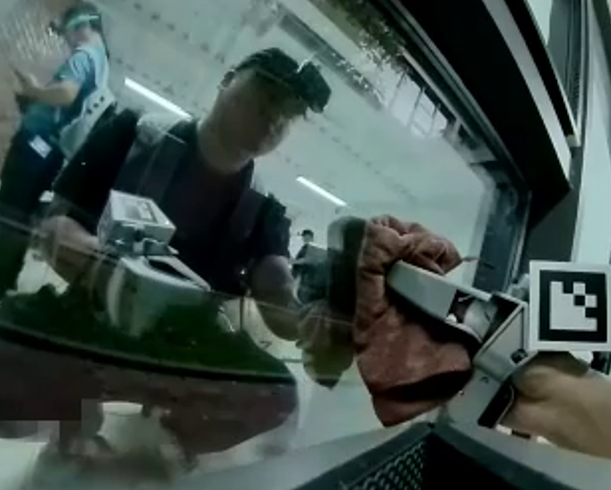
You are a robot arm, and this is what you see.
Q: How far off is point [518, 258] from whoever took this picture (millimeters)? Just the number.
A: 451
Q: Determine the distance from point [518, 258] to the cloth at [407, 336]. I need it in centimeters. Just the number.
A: 39.1
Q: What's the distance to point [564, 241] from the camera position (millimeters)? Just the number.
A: 402
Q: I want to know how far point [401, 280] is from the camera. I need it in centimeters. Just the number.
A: 22.6
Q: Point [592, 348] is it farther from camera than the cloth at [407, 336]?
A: No.
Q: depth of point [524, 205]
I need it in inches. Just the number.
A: 18.2
